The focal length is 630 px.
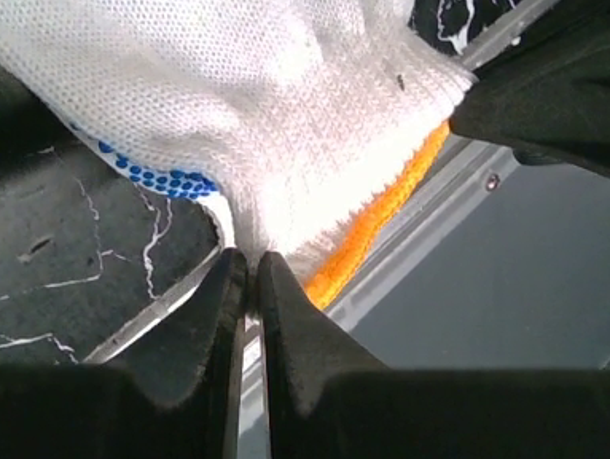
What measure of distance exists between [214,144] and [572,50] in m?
0.09

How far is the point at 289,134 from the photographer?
0.15 m

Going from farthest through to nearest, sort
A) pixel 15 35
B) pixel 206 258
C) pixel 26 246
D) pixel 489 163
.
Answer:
1. pixel 489 163
2. pixel 206 258
3. pixel 26 246
4. pixel 15 35

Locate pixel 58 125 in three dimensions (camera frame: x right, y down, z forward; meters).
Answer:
(-0.065, -0.028, 0.159)

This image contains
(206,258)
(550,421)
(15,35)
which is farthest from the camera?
(206,258)

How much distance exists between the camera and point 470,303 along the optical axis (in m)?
0.39

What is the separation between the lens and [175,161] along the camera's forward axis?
0.428 feet

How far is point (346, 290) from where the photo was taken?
0.947 feet

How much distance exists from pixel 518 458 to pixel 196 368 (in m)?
0.05

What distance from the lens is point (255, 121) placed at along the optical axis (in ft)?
0.47

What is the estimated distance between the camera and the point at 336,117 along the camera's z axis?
0.15 m

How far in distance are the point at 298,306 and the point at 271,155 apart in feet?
0.16

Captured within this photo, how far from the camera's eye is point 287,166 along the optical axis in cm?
14.7

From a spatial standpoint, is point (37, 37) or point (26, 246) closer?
point (37, 37)

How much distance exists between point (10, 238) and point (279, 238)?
2.95 inches

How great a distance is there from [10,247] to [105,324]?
0.05 metres

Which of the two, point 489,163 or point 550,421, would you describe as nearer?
point 550,421

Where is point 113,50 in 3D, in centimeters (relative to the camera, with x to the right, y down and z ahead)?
(-4.1, -3.8, 12.8)

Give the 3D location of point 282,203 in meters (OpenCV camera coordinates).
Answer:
(-0.005, -0.006, 0.147)

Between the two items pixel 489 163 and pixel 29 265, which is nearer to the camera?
pixel 29 265

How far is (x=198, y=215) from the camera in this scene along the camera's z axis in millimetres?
208

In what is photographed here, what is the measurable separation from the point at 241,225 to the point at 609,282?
531 mm

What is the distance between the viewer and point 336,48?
159 millimetres
